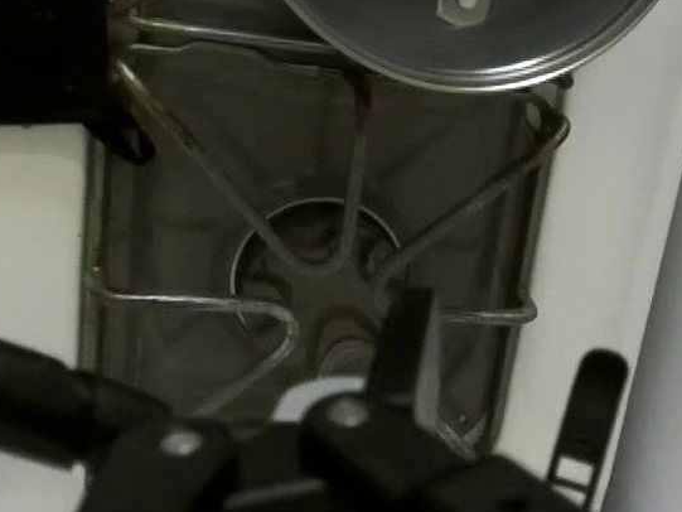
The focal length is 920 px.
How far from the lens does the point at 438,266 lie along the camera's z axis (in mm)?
494

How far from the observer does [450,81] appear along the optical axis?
32.1 cm

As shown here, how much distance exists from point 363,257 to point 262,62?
0.369 ft

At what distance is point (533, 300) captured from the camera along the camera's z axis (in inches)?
19.78

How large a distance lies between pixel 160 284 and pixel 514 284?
182 millimetres

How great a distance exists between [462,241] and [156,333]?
0.160 meters

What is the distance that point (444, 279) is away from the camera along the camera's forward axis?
49.7cm

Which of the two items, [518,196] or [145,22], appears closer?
[145,22]

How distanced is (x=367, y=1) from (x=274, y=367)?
0.785ft

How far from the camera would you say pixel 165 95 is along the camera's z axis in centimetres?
43.8

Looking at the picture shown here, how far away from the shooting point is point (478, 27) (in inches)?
12.85

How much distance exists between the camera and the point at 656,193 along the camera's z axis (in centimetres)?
48.8

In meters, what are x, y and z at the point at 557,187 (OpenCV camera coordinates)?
(0.114, -0.037, 0.479)

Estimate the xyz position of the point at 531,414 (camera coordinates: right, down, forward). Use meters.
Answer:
(0.110, 0.092, 0.530)

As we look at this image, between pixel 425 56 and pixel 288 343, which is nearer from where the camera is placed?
pixel 425 56

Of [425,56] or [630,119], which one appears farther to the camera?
[630,119]

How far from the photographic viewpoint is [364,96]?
17.75 inches

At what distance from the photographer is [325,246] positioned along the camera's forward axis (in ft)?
1.578

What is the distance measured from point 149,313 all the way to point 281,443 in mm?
371

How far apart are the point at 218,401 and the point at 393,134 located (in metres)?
0.165

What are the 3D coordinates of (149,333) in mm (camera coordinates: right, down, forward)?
(-92, 38, 486)

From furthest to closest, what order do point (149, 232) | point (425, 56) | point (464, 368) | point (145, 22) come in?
point (464, 368) > point (149, 232) > point (145, 22) > point (425, 56)

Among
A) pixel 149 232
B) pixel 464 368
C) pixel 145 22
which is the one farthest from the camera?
pixel 464 368
